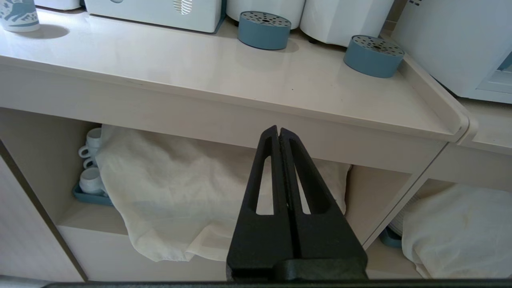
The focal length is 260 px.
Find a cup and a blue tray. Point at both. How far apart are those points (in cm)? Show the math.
Cup: pixel (91, 183), depth ~ 73.8 cm
Blue tray: pixel (88, 198), depth ~ 75.5 cm
Gap in the image plane ~ 5.1 cm
Depth gap = 75.5 - 73.8 = 1.7 cm
Distance = sqrt(gap in the image plane**2 + depth gap**2) = sqrt(5.1**2 + 1.7**2) = 5.4 cm
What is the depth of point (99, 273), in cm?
89.3
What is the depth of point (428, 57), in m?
0.60
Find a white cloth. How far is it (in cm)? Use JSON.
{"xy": [175, 177], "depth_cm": 69.9}
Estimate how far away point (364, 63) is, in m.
0.56
